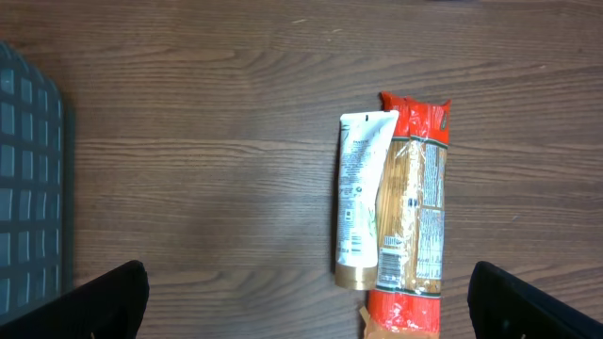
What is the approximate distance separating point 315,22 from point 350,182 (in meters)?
0.230

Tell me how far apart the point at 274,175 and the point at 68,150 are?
0.251 metres

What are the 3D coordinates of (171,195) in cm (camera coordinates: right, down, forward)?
(-16.2, 3.1, 37.5)

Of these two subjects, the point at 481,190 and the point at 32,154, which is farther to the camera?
the point at 481,190

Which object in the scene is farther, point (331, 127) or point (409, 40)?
point (409, 40)

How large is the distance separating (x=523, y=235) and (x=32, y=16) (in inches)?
27.57

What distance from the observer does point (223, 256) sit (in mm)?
372

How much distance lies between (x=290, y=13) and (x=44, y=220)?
379 millimetres

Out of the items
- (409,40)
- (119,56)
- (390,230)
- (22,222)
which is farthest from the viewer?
(409,40)

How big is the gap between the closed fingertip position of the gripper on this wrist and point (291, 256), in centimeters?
29.4

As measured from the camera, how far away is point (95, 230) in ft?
1.190

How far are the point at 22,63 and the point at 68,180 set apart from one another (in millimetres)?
136

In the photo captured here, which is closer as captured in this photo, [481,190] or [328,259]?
[328,259]

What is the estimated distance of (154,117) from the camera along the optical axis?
384mm

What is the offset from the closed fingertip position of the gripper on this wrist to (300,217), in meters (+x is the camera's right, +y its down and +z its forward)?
(-0.004, 0.025, 0.290)

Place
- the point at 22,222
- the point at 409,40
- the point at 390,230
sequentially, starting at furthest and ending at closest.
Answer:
the point at 409,40 > the point at 390,230 > the point at 22,222

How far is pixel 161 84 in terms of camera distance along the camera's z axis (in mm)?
390

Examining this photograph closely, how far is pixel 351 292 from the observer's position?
0.380 meters

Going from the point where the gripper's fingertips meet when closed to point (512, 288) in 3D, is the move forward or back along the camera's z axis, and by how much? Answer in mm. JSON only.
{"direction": "back", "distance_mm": 25}

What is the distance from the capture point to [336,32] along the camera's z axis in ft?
1.378

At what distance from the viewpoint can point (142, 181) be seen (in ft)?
1.227

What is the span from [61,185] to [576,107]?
686 mm

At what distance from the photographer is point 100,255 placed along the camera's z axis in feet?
1.182

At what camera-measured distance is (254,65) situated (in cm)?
40.4

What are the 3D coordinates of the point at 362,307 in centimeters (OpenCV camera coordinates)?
(7.2, 16.8, 37.4)

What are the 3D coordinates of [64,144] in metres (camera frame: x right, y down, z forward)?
(-0.284, -0.031, 0.360)

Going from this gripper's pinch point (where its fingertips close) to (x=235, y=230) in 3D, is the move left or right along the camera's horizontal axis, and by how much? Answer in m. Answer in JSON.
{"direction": "left", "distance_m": 0.084}
